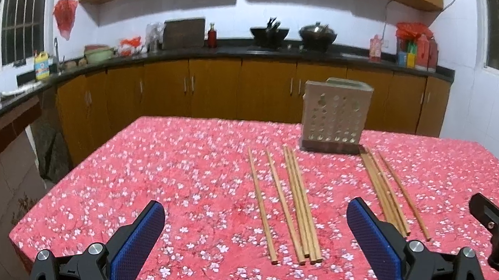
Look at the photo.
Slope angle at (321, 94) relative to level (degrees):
83°
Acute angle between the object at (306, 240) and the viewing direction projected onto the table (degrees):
1°
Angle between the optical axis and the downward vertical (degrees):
64°
